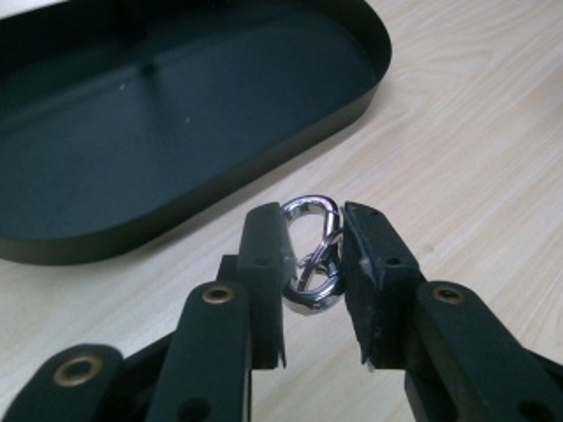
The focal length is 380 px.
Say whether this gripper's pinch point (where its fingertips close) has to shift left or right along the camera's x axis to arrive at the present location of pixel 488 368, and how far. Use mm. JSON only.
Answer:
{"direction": "right", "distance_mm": 21}

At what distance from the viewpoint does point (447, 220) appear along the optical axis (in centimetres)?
23.5

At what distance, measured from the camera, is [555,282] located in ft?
0.74

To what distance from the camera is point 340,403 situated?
17.2 centimetres

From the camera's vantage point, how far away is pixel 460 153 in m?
0.27

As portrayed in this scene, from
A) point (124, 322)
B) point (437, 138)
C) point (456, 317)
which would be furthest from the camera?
point (437, 138)

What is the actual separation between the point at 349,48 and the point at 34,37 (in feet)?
0.72

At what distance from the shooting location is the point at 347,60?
0.962 feet

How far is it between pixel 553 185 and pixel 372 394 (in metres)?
0.20

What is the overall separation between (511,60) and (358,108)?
190mm

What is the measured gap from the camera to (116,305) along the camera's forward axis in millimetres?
175

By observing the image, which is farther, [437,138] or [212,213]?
[437,138]

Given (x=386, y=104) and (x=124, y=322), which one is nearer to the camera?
(x=124, y=322)

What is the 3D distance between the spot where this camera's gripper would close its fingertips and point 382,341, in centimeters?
4.2

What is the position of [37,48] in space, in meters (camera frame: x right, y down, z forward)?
(-0.153, -0.102, 0.235)

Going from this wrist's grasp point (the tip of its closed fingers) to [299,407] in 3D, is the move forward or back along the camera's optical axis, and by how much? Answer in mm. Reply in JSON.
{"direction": "forward", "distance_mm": 55}

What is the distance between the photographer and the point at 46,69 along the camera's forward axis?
235 mm

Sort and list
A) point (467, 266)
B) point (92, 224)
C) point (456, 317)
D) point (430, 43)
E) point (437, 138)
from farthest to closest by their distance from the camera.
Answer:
1. point (430, 43)
2. point (437, 138)
3. point (467, 266)
4. point (92, 224)
5. point (456, 317)

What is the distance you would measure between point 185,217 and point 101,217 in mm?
43

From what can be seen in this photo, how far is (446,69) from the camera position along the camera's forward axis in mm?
312

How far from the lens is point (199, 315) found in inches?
2.57

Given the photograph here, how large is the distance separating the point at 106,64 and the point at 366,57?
19.0 centimetres

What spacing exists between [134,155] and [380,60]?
0.605 feet

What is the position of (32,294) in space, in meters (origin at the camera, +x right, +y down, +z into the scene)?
(-0.113, 0.038, 0.171)

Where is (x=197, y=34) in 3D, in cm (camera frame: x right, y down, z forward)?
(-6.1, -12.9, 27.7)

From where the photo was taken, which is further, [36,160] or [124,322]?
[36,160]

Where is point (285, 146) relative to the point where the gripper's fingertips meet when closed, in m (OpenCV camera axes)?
(-0.006, -0.043, 0.099)
